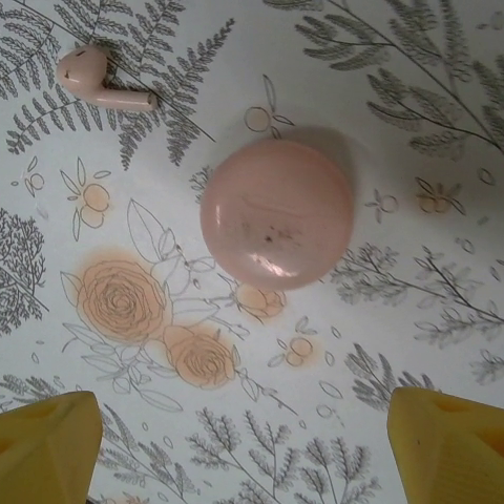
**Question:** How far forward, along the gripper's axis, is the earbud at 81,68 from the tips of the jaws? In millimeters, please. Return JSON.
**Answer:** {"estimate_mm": 72}

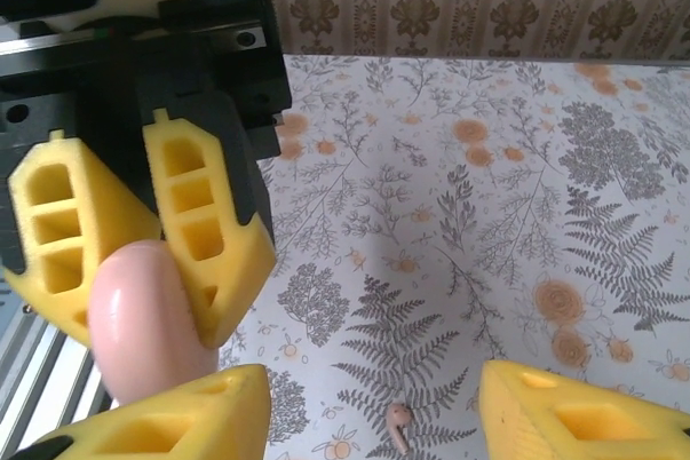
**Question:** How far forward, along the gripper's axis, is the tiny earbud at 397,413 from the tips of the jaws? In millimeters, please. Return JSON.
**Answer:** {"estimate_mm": 153}

